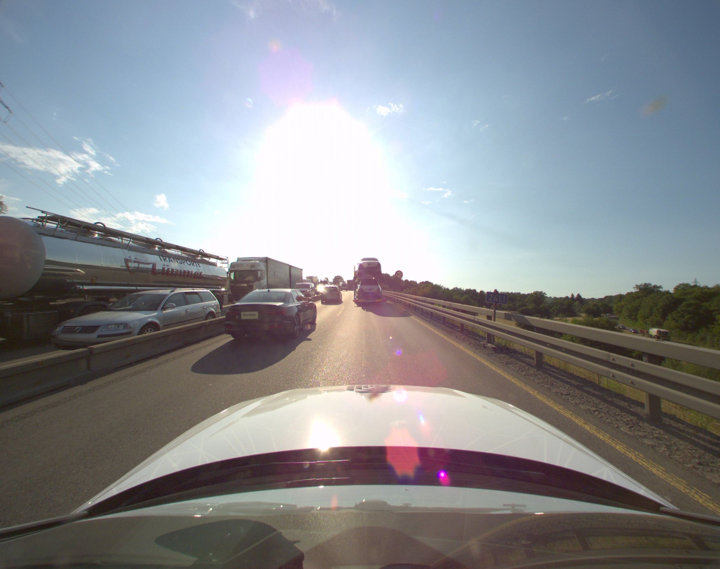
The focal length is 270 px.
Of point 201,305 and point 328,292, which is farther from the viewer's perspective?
point 328,292

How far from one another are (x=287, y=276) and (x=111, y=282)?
20436mm

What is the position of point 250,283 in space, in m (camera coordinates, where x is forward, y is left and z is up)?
(21.01, 8.94, -0.05)

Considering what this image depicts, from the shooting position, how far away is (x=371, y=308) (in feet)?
59.6

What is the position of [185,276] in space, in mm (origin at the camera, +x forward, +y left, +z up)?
(13065, 8696, 291)

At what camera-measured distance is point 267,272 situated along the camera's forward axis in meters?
23.3

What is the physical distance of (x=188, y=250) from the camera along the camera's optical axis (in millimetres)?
13496

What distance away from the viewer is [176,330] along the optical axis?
6.73 metres

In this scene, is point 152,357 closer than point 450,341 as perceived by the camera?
Yes

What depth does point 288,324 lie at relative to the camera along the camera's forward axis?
7.09 metres

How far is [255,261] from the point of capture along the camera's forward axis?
21789mm

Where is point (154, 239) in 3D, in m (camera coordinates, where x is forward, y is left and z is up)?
(11.89, 9.30, 1.90)

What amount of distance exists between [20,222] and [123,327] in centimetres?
441

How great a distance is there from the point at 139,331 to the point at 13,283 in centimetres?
386

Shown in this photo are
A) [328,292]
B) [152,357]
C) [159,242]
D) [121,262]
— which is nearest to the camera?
[152,357]

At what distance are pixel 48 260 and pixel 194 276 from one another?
6.41m

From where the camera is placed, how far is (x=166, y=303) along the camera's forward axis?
761 cm

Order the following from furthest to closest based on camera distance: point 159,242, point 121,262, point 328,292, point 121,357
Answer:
1. point 328,292
2. point 159,242
3. point 121,262
4. point 121,357

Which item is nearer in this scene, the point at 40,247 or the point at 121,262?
the point at 40,247

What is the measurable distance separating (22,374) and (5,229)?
624cm

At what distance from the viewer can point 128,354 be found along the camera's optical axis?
207 inches

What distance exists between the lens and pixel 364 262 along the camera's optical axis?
20175mm

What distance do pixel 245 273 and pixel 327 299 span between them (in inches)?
285
